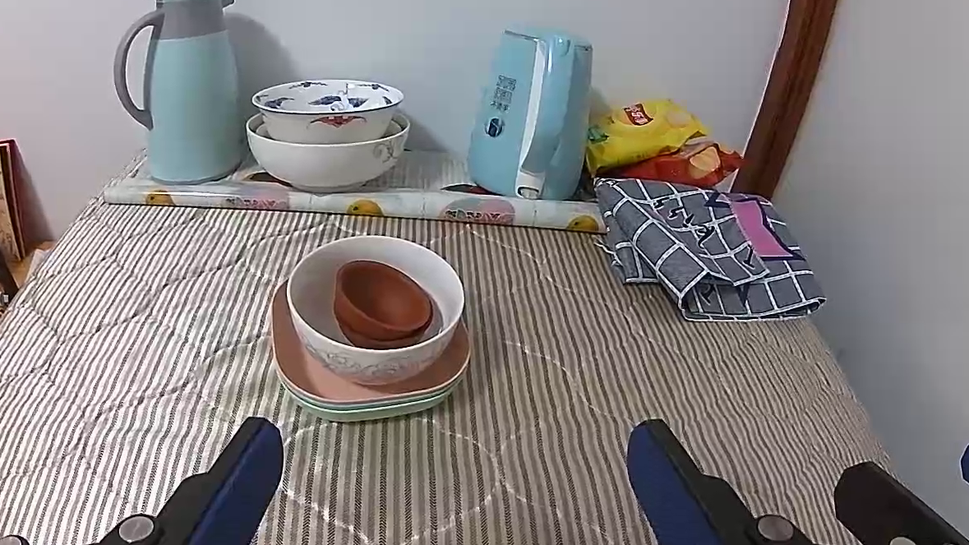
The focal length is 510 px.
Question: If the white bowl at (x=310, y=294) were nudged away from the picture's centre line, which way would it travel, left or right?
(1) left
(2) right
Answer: 1

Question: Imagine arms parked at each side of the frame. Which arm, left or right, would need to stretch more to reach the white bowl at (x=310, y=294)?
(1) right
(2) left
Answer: 1

